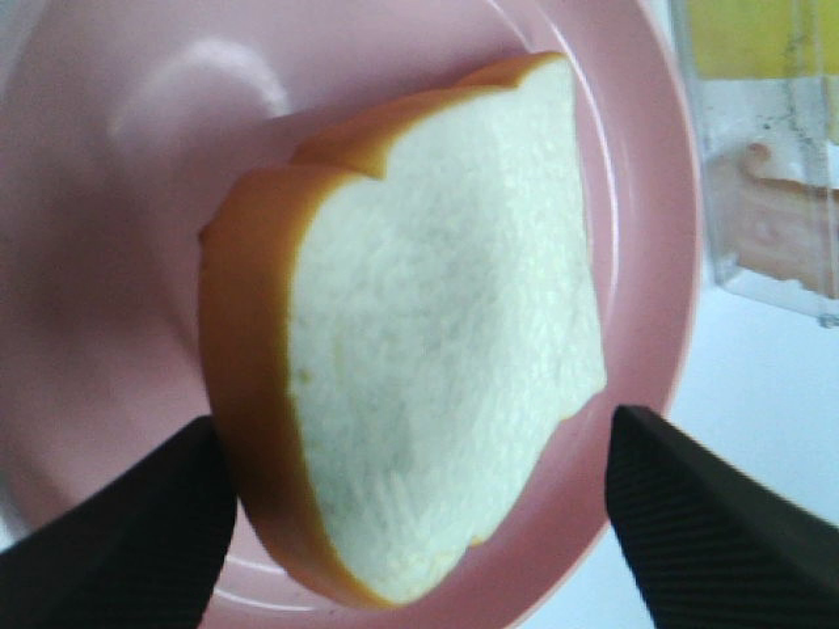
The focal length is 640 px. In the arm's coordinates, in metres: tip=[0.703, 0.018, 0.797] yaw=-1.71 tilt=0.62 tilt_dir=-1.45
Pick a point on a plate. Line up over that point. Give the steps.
Plate: pixel (140, 104)
Going straight down, the gripper lands at: (416, 455)
Error right in the image ≈ -0.031 m
Error up in the image ≈ 0.063 m
Image right, in the arm's axes = (cos(yaw), sin(yaw)) = (cos(-1.71), sin(-1.71)) = (-0.139, -0.990)
Image up, in the arm's axes = (-sin(yaw), cos(yaw)) = (0.990, -0.139)
Move = error right · image right + error up · image up = -0.031 · (-0.139, -0.990) + 0.063 · (0.990, -0.139) = (0.067, 0.022) m
New position = tip + move = (0.703, 0.018) + (0.067, 0.022) = (0.770, 0.040) m
Distance to move = √(0.067² + 0.022²) = 0.071 m
Lined up to begin with (within 0.02 m)? 0.071 ≥ 0.02, so no
